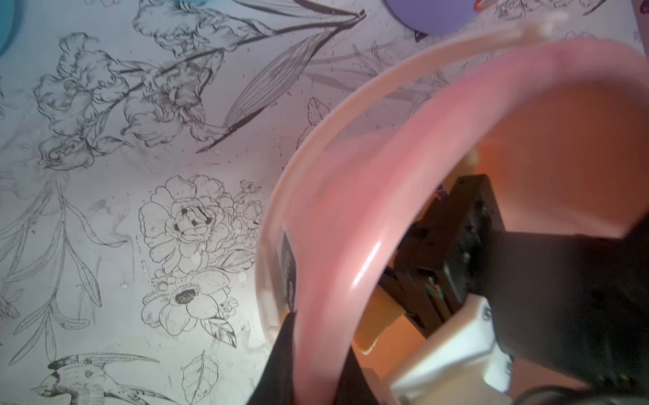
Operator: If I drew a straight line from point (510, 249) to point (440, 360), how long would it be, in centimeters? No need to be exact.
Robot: Best guess: 6 cm.
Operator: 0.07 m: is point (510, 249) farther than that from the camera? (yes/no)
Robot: yes
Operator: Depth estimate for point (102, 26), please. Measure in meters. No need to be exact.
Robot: The depth is 0.25 m.
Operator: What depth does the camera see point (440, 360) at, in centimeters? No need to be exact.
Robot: Around 10 cm.
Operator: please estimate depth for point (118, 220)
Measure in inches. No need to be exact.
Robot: Close to 10 in.
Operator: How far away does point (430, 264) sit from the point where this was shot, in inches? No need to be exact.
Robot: Maybe 4 in.
